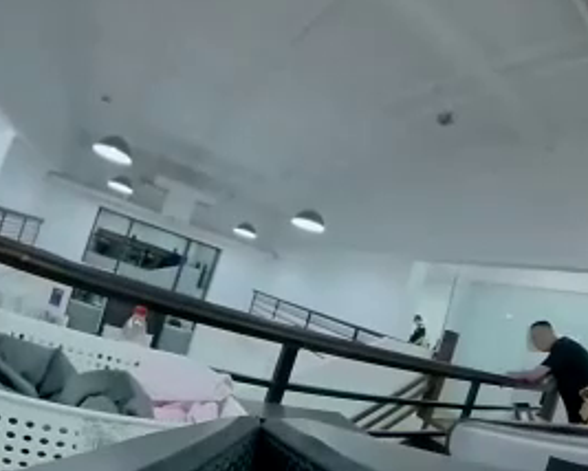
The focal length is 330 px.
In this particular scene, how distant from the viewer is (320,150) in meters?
5.077

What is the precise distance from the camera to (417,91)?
3.485 meters

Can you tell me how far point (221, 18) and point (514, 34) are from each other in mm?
2776

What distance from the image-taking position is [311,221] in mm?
5145

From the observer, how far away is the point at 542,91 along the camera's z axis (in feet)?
9.380

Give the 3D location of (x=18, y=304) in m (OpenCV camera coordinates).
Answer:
(-6.196, 1.528, 5.965)

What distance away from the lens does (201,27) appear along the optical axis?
10.604 feet

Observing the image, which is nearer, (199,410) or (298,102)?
(199,410)

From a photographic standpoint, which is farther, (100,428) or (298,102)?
(298,102)

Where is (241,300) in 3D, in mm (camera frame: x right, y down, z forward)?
(-1081, 1345, 6714)

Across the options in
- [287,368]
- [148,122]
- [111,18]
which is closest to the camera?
[287,368]

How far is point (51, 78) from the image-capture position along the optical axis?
3599 millimetres

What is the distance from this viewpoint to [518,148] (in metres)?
3.796

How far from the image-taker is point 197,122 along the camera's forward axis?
4.941 m

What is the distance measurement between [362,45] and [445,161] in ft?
7.493

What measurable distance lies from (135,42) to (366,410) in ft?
16.258

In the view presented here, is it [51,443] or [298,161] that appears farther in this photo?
[298,161]

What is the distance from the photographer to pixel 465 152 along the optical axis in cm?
436.8

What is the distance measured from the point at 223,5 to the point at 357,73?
1574mm

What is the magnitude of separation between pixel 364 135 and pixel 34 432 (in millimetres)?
4696

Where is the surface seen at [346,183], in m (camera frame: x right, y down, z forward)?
(0.930, -0.909, 5.827)

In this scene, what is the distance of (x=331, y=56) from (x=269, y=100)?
3.760ft

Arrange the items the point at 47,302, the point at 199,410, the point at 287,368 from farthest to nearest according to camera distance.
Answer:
the point at 47,302 → the point at 287,368 → the point at 199,410
